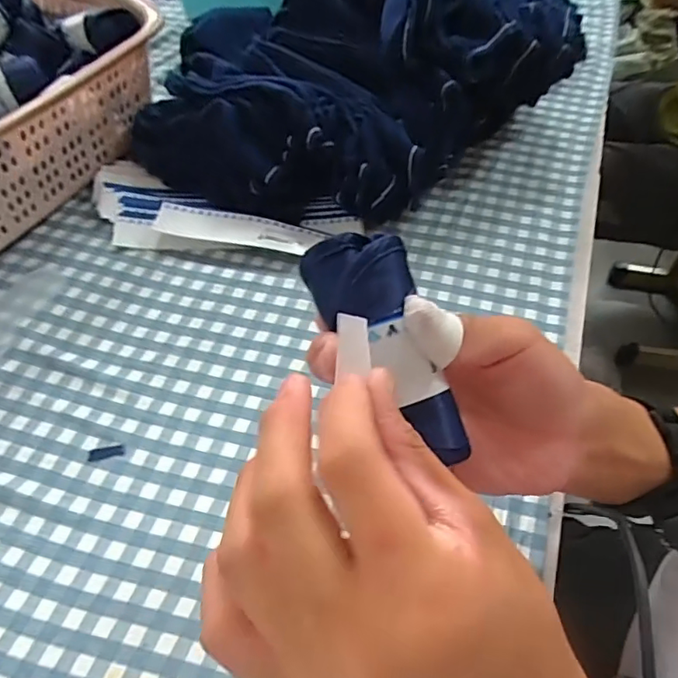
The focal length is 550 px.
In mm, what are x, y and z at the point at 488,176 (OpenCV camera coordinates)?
(155, -161, 569)

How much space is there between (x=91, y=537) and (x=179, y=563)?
0.192ft

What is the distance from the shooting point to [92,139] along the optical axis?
0.54 m

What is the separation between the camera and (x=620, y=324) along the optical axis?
140.3 cm

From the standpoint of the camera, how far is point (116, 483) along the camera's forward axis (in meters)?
0.37

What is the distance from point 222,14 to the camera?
60.4cm

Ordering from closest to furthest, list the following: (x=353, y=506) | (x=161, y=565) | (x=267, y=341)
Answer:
1. (x=353, y=506)
2. (x=161, y=565)
3. (x=267, y=341)

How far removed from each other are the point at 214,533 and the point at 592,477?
225 mm

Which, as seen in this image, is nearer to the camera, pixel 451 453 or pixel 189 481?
pixel 451 453

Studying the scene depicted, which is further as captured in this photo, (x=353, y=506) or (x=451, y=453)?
(x=451, y=453)

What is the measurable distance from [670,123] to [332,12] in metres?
0.76

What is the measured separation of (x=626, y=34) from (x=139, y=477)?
1.87 metres

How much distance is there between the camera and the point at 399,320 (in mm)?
206

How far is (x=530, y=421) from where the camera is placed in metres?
0.24

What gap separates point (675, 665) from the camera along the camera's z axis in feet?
0.97

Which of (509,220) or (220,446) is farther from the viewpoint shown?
(509,220)

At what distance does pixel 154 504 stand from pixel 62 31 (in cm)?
48.3

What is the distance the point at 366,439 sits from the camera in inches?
5.97

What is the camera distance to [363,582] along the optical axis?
0.434 feet

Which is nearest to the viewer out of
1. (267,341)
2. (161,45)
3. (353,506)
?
(353,506)

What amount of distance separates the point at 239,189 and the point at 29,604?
356mm

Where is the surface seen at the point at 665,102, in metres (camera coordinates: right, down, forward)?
(0.624, -0.440, 1.040)

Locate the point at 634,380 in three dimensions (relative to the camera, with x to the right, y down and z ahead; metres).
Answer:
(0.770, 0.116, 1.361)
